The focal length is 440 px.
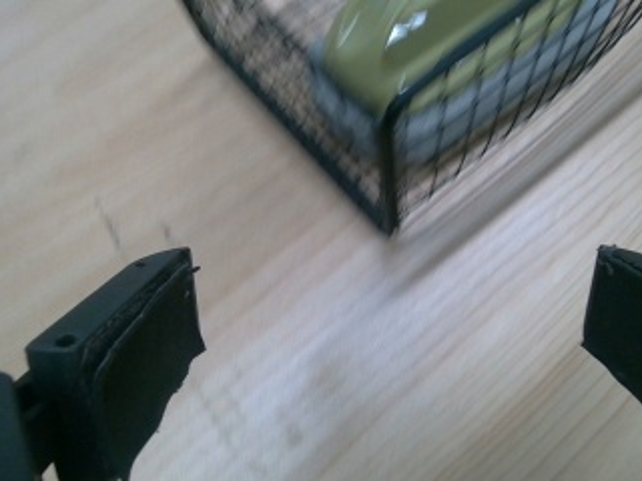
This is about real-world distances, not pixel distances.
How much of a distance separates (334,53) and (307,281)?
0.087 meters

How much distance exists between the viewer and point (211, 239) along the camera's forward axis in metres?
0.189

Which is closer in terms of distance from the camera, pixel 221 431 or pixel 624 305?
pixel 624 305

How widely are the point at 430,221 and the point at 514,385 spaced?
2.69 inches

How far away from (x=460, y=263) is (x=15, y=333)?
0.187 meters

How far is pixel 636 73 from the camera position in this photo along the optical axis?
0.179 metres

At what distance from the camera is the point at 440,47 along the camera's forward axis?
0.156 metres

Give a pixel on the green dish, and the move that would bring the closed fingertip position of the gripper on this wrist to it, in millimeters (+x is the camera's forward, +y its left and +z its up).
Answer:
[400, 35], offset (38, -12, 78)

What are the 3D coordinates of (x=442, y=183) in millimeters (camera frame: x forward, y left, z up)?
(177, -50, 24)

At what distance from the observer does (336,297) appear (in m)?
0.170

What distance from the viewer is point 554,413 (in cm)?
14.0

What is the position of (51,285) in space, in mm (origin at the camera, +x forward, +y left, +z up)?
(195, 118, -20)

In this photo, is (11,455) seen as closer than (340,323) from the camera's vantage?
Yes

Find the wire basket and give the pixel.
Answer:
[390, 189]

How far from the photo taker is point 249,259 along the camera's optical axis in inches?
7.19

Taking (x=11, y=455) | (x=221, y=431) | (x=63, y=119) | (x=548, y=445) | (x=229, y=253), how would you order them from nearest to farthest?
(x=11, y=455) → (x=548, y=445) → (x=221, y=431) → (x=229, y=253) → (x=63, y=119)

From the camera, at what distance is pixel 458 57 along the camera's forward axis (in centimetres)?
9.8

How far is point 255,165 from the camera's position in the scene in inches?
7.85

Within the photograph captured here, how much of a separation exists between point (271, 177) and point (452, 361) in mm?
108
